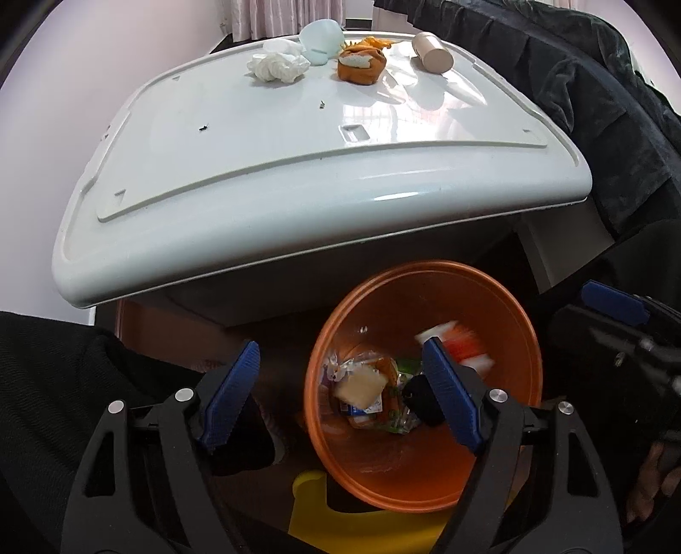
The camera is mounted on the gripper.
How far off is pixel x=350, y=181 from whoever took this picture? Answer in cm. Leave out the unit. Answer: 17.1
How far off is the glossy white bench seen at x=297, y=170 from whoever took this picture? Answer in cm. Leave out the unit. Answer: 17.8
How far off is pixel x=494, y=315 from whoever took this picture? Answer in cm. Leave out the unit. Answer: 25.2
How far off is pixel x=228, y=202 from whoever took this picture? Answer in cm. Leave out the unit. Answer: 16.5
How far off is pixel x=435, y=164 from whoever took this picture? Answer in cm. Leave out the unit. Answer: 18.5
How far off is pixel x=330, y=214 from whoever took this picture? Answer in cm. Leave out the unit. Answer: 15.8
